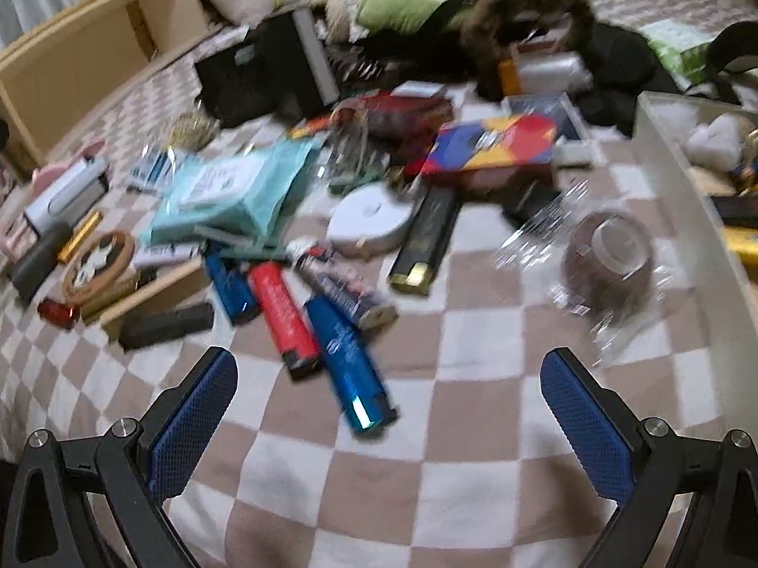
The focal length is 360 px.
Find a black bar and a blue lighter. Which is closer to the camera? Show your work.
Black bar: pixel (429, 237), depth ≈ 20.2 cm
Blue lighter: pixel (350, 374), depth ≈ 15.2 cm
Compare the depths: 15.2 < 20.2
Closer to the camera: blue lighter
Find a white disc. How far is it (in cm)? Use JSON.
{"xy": [370, 217], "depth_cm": 21.8}
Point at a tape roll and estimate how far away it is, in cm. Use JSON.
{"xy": [609, 254], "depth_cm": 14.2}
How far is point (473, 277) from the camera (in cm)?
18.8
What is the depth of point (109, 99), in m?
0.671
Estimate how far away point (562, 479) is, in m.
0.107
